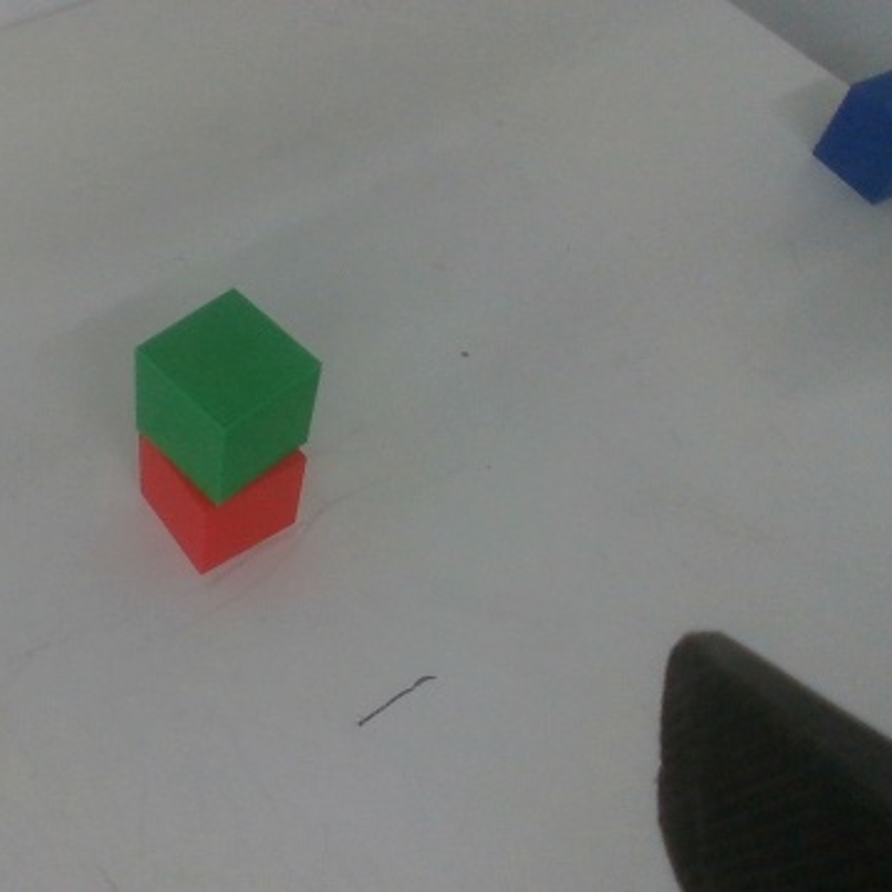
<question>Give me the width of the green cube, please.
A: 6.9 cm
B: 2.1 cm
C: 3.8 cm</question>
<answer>A: 6.9 cm</answer>
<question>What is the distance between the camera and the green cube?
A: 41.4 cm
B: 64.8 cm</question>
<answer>A: 41.4 cm</answer>
